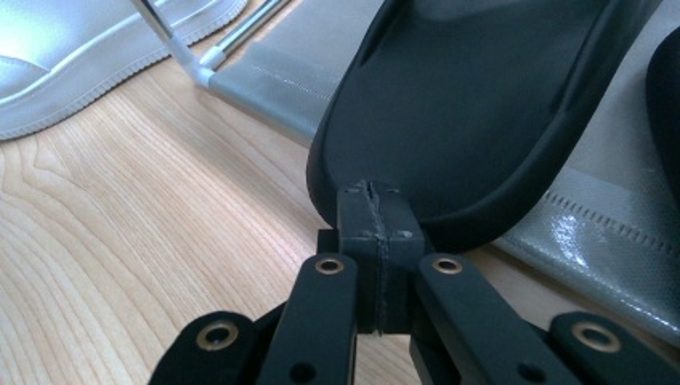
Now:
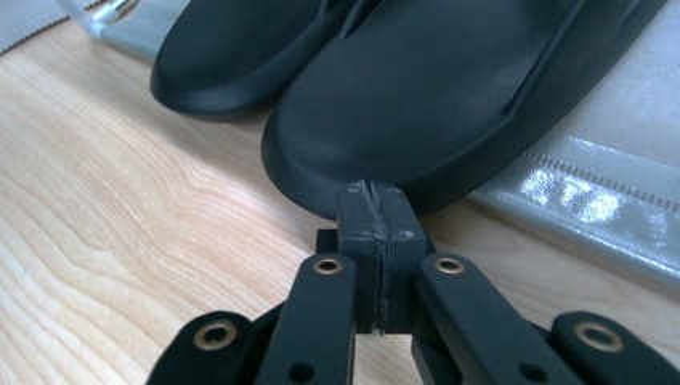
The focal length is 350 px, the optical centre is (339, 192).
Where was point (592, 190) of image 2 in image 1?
out of view
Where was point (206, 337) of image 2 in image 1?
on the gripper
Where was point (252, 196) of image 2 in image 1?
hidden
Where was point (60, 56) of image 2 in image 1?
[162, 102]
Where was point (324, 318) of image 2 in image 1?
on the gripper
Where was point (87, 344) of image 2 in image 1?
out of view
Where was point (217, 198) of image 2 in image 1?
hidden
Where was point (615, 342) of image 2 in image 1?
on the gripper
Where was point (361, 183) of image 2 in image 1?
moved
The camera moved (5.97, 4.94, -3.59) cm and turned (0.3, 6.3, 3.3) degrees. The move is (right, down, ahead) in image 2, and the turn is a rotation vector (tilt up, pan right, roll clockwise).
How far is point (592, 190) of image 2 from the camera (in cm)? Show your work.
Match in image 1: out of view, so can't triangulate
Estimated depth ≈ 12.9 cm
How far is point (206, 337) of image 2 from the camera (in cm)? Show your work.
Match in image 1: it moves with the camera, so can't triangulate
Estimated depth ≈ 5.7 cm
